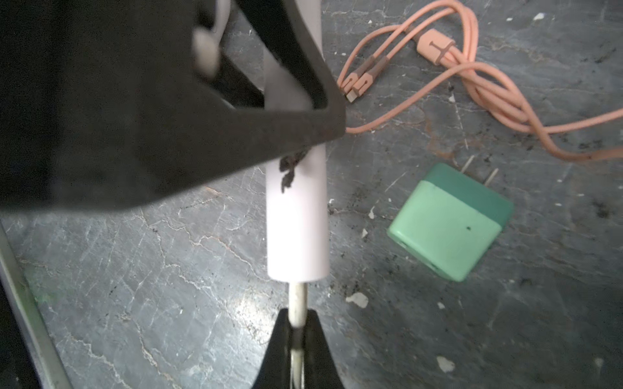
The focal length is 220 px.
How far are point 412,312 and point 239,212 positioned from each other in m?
0.129

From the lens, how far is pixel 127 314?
173 millimetres

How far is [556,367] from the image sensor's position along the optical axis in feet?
0.341

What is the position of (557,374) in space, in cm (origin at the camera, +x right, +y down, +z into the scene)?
(12.2, 7.9, 10.3)

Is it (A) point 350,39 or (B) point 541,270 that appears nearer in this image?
(B) point 541,270

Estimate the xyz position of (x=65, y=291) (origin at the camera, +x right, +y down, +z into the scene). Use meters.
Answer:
(-0.211, 0.081, 0.196)

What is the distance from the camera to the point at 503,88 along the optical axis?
0.452 feet

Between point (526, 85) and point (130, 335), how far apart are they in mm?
320

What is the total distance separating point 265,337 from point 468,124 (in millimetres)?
183

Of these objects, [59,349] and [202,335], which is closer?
[202,335]

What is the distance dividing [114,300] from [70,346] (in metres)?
0.052

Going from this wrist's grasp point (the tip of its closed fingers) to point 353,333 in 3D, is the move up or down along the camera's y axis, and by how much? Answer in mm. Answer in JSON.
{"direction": "down", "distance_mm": 26}

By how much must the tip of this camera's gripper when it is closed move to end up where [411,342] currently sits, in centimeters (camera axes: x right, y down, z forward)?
(6.1, 2.6, 2.5)

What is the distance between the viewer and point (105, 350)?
0.170 m

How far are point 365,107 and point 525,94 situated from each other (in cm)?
9.6

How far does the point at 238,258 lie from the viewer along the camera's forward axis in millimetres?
160

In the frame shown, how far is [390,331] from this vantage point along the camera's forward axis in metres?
0.124

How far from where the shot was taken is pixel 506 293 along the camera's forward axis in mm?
115

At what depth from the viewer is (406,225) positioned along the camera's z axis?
0.369 feet

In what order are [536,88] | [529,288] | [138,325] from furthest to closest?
[138,325]
[536,88]
[529,288]

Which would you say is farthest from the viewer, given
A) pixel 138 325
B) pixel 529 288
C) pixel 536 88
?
pixel 138 325

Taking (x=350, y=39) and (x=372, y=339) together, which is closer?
(x=372, y=339)

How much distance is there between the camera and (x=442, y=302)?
4.78 inches

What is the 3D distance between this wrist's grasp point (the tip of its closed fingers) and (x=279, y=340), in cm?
2.7

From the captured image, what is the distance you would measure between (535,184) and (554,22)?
0.346 ft

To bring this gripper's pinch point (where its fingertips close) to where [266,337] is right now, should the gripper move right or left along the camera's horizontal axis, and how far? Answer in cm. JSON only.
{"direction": "left", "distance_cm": 2.2}

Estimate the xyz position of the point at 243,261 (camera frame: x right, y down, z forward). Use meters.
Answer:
(-0.041, 0.045, 0.158)
